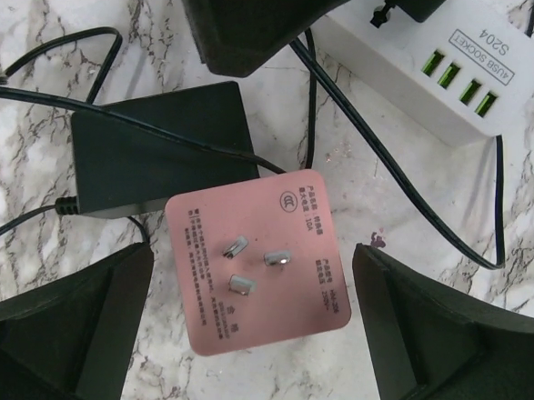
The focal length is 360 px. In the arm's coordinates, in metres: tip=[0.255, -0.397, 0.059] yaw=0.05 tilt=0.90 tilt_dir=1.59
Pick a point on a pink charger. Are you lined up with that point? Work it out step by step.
Pink charger: pixel (261, 281)
Where the gripper would land if lowered vertically: (251, 254)
Error right in the image ~ 0.005 m
Error up in the image ~ -0.008 m
Image right, in the arm's axes = (cos(yaw), sin(yaw)) = (cos(0.05), sin(0.05)) = (0.999, 0.050)
Image up, in the arm's axes = (-sin(yaw), cos(yaw)) = (-0.050, 0.999)
Move = error right * image right + error up * image up = 0.005 * (0.999, 0.050) + (-0.008) * (-0.050, 0.999) = (0.005, -0.008) m
New position = tip + move = (0.255, -0.397) + (0.005, -0.008) = (0.260, -0.405) m
Distance to move = sqrt(0.005**2 + (-0.008)**2) = 0.009 m
Lined up (within 0.02 m)? 0.009 < 0.02, so yes
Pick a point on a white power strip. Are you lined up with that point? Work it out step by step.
White power strip: pixel (459, 70)
Where the gripper would land if lowered vertically: (251, 254)
Error right in the image ~ 0.096 m
Error up in the image ~ 0.082 m
Image right, in the arm's axes = (cos(yaw), sin(yaw)) = (cos(0.05), sin(0.05)) = (0.999, 0.050)
Image up, in the arm's axes = (-sin(yaw), cos(yaw)) = (-0.050, 0.999)
Move = error right * image right + error up * image up = 0.096 * (0.999, 0.050) + 0.082 * (-0.050, 0.999) = (0.092, 0.087) m
New position = tip + move = (0.255, -0.397) + (0.092, 0.087) = (0.347, -0.310) m
Distance to move = sqrt(0.092**2 + 0.087**2) = 0.127 m
Lined up (within 0.02 m)? 0.127 >= 0.02, so no
